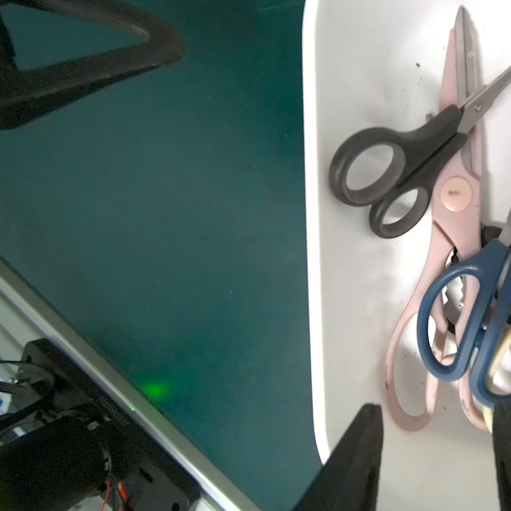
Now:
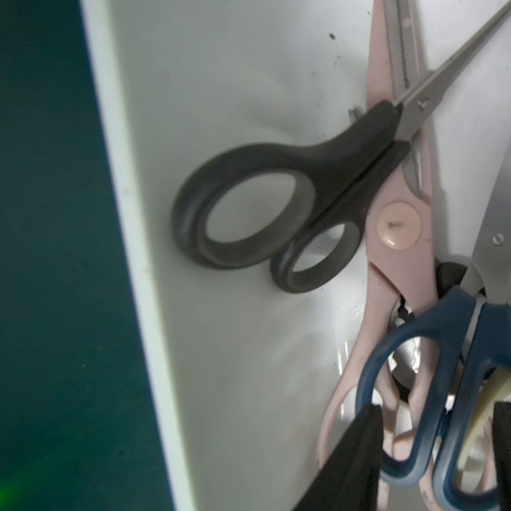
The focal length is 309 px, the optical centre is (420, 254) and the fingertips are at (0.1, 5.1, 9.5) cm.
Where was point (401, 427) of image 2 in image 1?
[448, 349]
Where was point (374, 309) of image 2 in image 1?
[434, 256]
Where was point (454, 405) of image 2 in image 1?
[487, 327]
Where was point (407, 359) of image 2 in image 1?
[455, 297]
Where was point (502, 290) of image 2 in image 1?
out of view
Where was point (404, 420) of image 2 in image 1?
[450, 345]
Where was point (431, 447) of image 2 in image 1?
[469, 356]
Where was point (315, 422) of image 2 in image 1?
[385, 340]
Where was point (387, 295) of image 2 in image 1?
[444, 245]
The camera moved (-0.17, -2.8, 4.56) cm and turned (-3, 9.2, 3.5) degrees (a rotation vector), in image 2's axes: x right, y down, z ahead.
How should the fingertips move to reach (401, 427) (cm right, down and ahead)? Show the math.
Match in image 1: (448, 349)
Lens distortion: small
Corrected for the turn = (448, 349) rotated by (3, -9.2, -3.5) degrees = (403, 331)
Shift in y = 331 - 427 = -96 px
Pixels from centre = 331 - 254 = 77 px
Depth = (focal length * move down - pixels from centre * move ahead) / shift = (309 * (-2.8) - 77 * 4.56) / (-96) = (-865.2 - 351.12) / (-96) = -1216.32 / (-96) = 12.7 cm
Right of the camera ≈ -0.8 cm
Down from the camera ≈ 6.7 cm
Offset = (right, down, depth) - fingertips = (-0.8, 6.7, 12.7) - (0.1, 5.1, 9.5) = (-0.9, 1.6, 3.2) cm
Is that point where the fingertips would close? no
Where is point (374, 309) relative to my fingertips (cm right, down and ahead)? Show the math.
Match in image 1: (434, 256)
Lens distortion: small
Corrected for the turn = (434, 256) rotated by (3, -9.2, -3.5) degrees = (384, 240)
Shift in y = 240 - 309 = -69 px
Pixels from centre = 240 - 254 = -14 px
Depth = (focal length * move down - pixels from centre * move ahead) / shift = (309 * (-2.8) - (-14) * 4.56) / (-69) = (-865.2 - (-63.84)) / (-69) = -801.36 / (-69) = 11.6 cm
Right of the camera = (x - centre x) * depth / focal length = (374 - 420) * 11.6 / 309 = -1.7 cm
Down from the camera = (y - centre y) * depth / focal length = (309 - 254) * 11.6 / 309 = 2.1 cm
Offset = (right, down, depth) - fingertips = (-1.7, 2.1, 11.6) - (0.1, 5.1, 9.5) = (-1.8, -3.0, 2.1) cm
Is that point where the fingertips would close? no
